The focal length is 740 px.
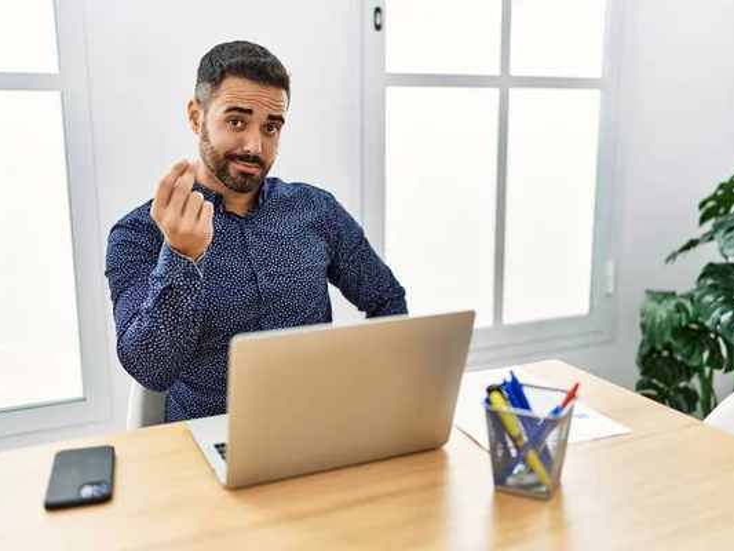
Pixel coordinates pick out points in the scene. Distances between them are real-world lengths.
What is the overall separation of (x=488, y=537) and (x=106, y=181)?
1.44 metres

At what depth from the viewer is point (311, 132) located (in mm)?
2095

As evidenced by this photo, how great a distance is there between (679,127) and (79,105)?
2.07m

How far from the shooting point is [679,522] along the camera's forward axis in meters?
0.84

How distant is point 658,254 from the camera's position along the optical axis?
2798mm

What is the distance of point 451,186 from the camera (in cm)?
243

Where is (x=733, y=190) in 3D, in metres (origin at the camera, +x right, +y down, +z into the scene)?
(1.20, -0.28, 2.42)

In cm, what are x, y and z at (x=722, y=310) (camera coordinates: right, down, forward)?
(107, 11, 222)

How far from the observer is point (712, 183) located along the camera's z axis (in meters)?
2.84

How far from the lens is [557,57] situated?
2.53 meters

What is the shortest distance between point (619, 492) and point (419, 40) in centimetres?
169

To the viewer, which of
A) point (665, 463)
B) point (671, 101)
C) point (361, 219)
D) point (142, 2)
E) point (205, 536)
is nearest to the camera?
point (205, 536)

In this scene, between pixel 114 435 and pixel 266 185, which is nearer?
pixel 114 435

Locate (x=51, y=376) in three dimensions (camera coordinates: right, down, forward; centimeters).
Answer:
(-84, 27, 196)

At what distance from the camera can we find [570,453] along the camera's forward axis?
1.02 m

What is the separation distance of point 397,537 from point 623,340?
2.24 meters

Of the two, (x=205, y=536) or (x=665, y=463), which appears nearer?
(x=205, y=536)

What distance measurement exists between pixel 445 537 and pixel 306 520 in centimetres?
16

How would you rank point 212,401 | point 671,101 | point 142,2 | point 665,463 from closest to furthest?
point 665,463
point 212,401
point 142,2
point 671,101

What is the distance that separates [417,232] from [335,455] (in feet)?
4.95

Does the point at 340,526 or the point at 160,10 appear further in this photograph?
the point at 160,10

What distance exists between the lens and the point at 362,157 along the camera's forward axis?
219 cm

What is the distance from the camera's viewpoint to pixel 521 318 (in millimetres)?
2643
